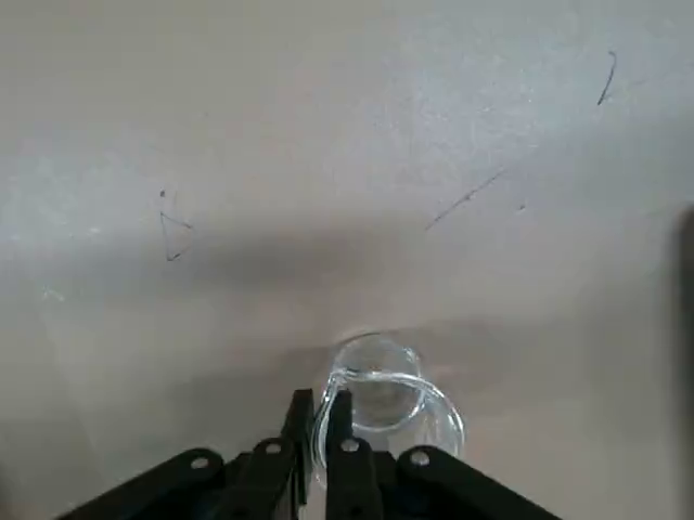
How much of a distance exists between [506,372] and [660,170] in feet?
0.354

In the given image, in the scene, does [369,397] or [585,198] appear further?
[369,397]

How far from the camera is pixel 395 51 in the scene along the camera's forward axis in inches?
6.74

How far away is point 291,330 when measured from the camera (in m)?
0.194

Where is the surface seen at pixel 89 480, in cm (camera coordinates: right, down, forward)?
(-13.2, 11.2, 21.2)

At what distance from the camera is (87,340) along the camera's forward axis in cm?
19.9

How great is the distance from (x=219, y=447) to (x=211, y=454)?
0.112 meters

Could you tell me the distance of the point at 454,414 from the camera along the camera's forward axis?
0.197m

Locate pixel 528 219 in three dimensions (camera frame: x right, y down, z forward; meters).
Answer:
(0.078, -0.018, 0.180)

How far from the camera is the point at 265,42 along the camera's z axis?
17.3cm

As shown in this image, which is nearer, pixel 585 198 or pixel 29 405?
pixel 585 198

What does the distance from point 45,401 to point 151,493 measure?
15.7 cm

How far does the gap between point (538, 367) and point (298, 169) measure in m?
0.140

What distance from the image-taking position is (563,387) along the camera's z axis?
0.632 feet

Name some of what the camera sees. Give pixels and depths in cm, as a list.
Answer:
- small measuring cup (385, 400): 20.1 cm

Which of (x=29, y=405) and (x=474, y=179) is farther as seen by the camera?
(x=29, y=405)

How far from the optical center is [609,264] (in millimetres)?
182

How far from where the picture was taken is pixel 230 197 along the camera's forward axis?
0.605 feet
